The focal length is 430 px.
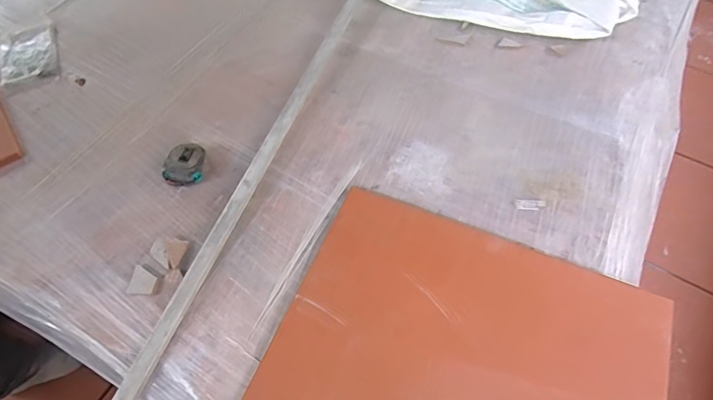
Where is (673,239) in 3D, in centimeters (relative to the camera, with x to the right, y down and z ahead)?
(107.9, 13.4, 147.2)

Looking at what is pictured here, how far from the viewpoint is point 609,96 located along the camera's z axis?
831 mm

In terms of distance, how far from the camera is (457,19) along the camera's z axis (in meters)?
0.930

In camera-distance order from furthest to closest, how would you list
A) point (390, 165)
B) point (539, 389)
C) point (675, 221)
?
point (675, 221)
point (390, 165)
point (539, 389)

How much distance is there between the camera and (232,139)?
2.604ft

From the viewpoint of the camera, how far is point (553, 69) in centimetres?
86.7

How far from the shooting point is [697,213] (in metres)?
1.517

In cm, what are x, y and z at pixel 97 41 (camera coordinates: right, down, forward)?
(-54.6, -33.5, 91.0)

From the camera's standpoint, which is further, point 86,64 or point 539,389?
point 86,64

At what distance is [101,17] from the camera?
92.8cm

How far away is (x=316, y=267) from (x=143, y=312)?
26.2cm

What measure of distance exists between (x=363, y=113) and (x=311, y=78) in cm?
11.5

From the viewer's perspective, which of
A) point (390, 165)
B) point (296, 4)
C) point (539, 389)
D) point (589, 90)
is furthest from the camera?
point (296, 4)

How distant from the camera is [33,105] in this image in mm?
825

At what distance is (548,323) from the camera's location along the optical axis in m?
0.585

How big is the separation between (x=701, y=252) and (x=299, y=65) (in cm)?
143.9

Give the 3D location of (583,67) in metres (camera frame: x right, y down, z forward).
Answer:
(0.457, -0.267, 0.869)

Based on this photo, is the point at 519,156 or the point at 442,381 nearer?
the point at 442,381

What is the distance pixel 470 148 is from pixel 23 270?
0.757 m

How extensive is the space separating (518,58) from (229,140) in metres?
0.595

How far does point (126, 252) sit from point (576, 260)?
69.4cm

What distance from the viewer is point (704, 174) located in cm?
160.9

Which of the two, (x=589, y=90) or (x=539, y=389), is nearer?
(x=539, y=389)
